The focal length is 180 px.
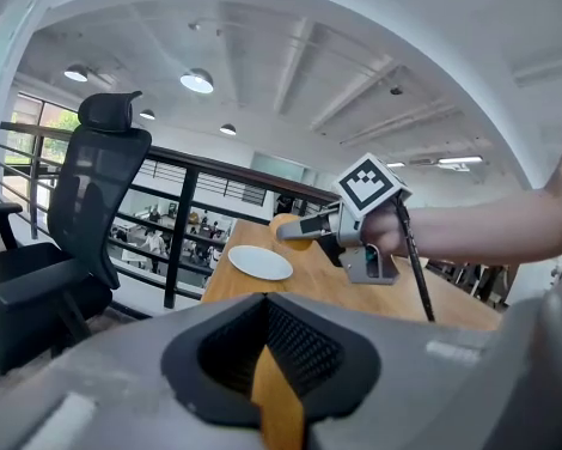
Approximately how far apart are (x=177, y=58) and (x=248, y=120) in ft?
9.681

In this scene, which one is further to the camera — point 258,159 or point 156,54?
point 258,159

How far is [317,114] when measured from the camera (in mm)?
4899

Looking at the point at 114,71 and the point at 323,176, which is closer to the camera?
the point at 114,71

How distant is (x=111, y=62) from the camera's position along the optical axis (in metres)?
2.306

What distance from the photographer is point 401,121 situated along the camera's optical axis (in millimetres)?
3568

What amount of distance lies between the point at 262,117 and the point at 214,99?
1.715 metres

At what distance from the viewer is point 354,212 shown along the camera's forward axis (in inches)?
8.57

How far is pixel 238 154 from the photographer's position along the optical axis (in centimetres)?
584.9

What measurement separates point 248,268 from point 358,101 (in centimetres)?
484.1

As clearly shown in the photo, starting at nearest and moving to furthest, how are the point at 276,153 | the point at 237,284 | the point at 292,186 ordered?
the point at 237,284 → the point at 292,186 → the point at 276,153

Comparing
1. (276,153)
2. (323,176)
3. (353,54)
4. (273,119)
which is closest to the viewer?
(353,54)

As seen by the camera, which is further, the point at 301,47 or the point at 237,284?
the point at 301,47

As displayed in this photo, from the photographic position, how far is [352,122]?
4741 mm

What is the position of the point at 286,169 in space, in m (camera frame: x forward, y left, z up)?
(6.579, -0.229, 2.081)

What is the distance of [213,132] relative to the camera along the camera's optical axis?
17.992 ft

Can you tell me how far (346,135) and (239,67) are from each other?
13.504ft

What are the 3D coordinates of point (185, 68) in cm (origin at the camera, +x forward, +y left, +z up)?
(313.5, 232.4, 391.5)

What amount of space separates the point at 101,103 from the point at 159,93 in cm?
633.0

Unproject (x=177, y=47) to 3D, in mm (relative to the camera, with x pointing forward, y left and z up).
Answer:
(2344, 2123, 3764)

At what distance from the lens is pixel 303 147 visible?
613.5 cm

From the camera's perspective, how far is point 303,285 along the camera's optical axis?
0.399m

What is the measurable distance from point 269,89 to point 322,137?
8.871 ft
